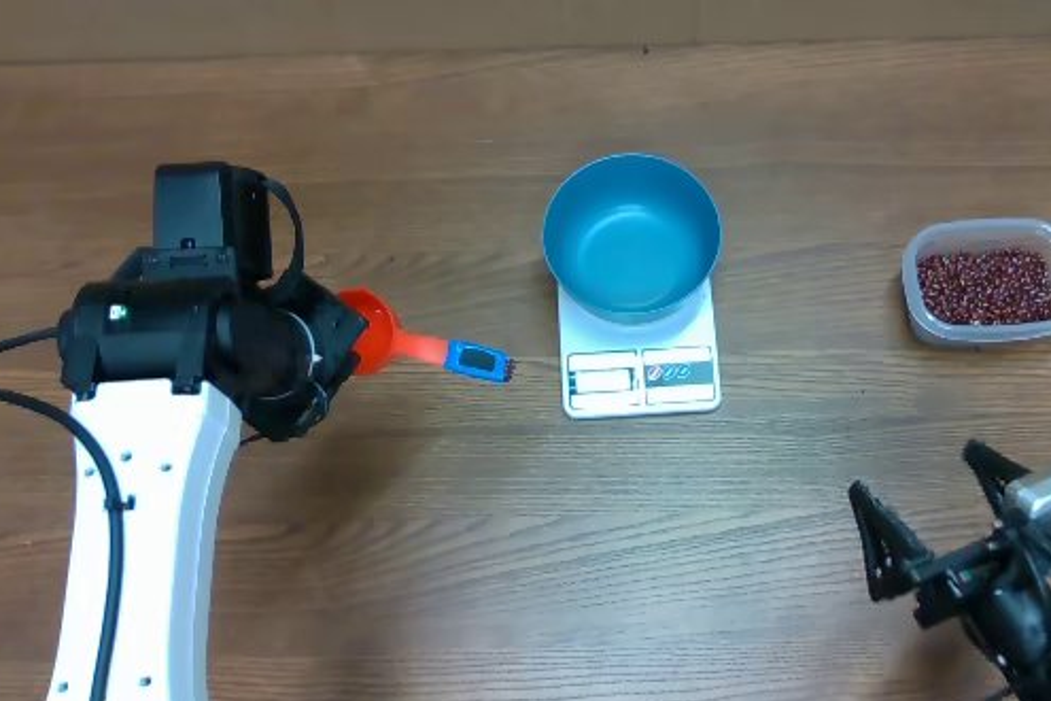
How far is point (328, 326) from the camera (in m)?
0.64
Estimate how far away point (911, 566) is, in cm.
62.7
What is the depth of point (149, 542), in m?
0.42
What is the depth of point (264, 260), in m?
0.56
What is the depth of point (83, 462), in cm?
43.6
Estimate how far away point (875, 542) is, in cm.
68.4
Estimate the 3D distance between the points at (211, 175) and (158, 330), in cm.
11.0
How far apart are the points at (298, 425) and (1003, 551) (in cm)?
49.8
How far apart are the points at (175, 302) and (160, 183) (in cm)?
9.8
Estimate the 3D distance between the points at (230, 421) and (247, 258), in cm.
11.6
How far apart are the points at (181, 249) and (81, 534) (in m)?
0.17
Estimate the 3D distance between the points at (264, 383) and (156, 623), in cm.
19.0
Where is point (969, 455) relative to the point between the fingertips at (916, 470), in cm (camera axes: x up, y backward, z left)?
1.0, -1.5, -4.4
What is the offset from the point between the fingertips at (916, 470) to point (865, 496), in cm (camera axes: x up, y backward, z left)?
-1.6, 2.6, 4.4
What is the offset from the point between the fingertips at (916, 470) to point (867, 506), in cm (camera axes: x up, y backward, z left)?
-2.3, 2.9, 4.3
